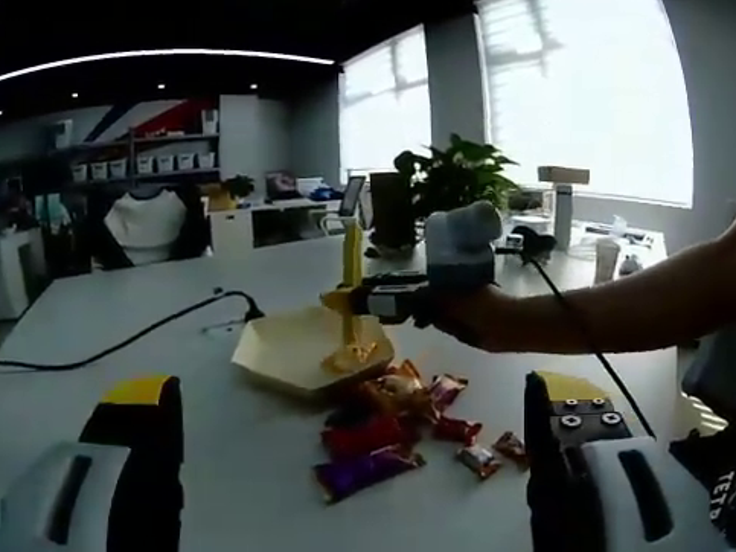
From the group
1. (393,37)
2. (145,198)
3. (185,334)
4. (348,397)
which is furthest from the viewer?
(393,37)

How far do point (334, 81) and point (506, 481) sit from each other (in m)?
4.64

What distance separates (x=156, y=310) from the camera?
536mm

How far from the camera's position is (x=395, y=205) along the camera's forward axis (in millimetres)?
1074

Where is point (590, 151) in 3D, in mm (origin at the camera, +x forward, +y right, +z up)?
(1714, 1572, 804)

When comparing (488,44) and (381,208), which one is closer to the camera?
(381,208)

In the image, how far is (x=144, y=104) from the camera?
11.454 ft

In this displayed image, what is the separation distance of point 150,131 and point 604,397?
17.561 feet

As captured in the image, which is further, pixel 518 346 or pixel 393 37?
pixel 393 37

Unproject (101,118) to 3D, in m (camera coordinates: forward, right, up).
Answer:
(3.112, -4.035, 2.228)

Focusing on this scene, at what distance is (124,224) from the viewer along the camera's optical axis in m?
0.85

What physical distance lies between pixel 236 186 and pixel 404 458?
3.02 metres

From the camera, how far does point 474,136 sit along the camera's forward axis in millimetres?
2403

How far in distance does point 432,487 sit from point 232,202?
2.90 metres

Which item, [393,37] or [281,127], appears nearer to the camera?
[393,37]

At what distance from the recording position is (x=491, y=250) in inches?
10.63

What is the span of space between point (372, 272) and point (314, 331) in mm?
352

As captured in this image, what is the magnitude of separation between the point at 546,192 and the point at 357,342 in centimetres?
176.5

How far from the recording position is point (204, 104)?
13.327 ft

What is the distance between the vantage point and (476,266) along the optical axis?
0.27 m

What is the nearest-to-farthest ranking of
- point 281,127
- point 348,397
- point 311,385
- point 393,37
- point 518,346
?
1. point 518,346
2. point 348,397
3. point 311,385
4. point 393,37
5. point 281,127

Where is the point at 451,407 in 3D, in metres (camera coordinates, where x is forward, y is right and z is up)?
(0.314, 0.089, -0.142)

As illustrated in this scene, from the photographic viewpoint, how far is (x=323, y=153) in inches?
171.64
